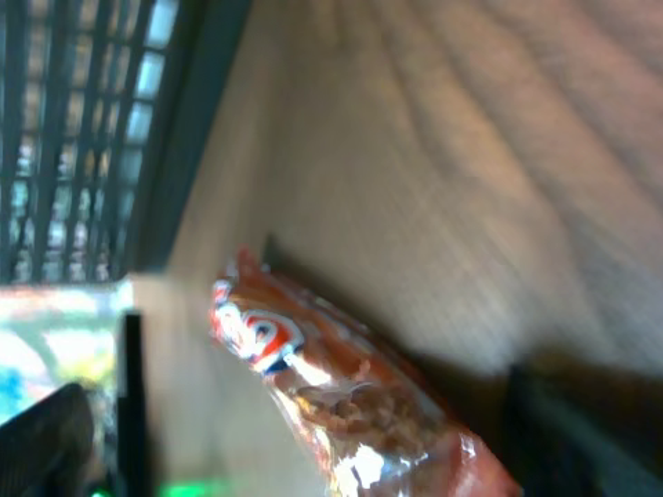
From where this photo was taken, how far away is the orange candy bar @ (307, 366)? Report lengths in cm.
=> Estimated at 12 cm.
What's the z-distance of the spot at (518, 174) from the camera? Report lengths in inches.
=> I'd estimate 4 in.
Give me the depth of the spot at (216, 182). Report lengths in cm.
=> 30 cm or so.
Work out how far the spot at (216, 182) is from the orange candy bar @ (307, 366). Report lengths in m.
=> 0.21 m
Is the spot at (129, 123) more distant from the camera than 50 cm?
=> No.
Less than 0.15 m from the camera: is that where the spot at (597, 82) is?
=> Yes.
